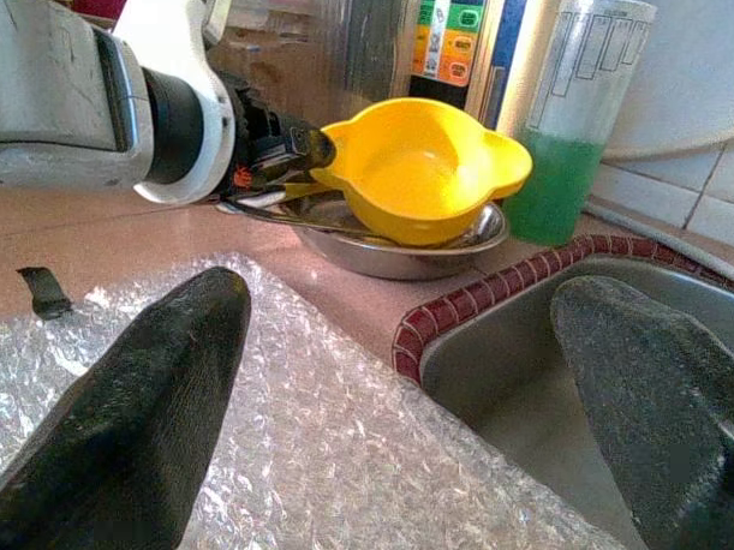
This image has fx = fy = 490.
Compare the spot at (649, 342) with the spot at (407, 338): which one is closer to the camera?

The spot at (649, 342)

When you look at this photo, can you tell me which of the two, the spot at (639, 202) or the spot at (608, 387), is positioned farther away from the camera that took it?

The spot at (639, 202)

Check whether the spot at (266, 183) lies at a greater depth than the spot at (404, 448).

Yes

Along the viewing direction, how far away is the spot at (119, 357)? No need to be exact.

6 cm

